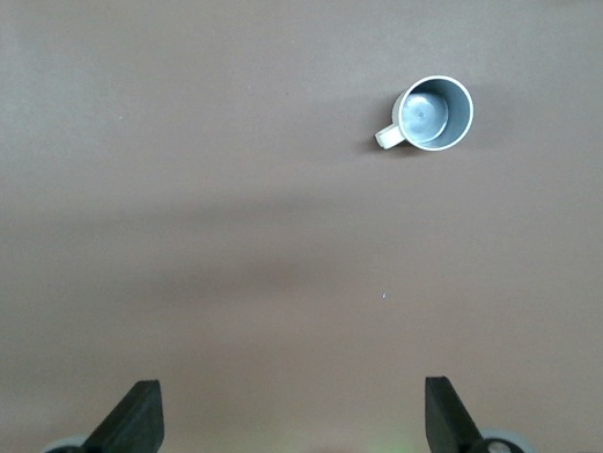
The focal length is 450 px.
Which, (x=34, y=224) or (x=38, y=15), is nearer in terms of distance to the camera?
(x=38, y=15)

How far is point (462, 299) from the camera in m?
0.640

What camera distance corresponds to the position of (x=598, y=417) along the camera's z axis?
0.663m

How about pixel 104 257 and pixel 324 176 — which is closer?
pixel 324 176

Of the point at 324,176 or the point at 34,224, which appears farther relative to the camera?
the point at 34,224

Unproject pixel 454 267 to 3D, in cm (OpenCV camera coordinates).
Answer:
(21.9, 5.8, 63.1)

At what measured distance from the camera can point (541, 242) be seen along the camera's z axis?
0.611m

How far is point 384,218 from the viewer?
625mm

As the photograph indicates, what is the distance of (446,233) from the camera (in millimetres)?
621

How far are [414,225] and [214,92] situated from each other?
0.330 metres

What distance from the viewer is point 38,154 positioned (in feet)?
2.130

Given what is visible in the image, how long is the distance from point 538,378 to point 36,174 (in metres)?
0.798

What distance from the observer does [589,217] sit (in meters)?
0.597

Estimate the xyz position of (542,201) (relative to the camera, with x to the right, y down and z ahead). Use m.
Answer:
(0.332, -0.035, 0.598)

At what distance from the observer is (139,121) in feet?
2.052

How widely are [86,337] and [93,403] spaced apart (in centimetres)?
11.6

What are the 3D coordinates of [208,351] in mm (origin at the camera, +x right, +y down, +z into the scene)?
(-142, 192, 697)

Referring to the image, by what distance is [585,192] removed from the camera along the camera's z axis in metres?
0.590

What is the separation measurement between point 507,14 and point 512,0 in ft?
0.056

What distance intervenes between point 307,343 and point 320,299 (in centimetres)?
7.4

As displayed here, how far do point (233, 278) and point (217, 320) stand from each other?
0.072m
